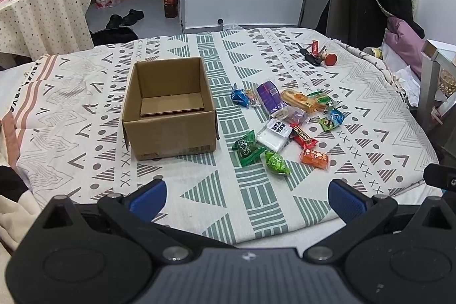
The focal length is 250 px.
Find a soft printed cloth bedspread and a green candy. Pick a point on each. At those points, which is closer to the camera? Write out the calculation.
Soft printed cloth bedspread: at (67, 105), depth ≈ 53.0 cm
Green candy: at (276, 162), depth ≈ 43.3 cm
Depths: 43.3 < 53.0
Closer to the camera: green candy
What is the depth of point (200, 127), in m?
0.409
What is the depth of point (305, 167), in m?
0.466
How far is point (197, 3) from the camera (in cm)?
164.4
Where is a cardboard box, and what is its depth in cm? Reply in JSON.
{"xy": [150, 126], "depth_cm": 37.8}
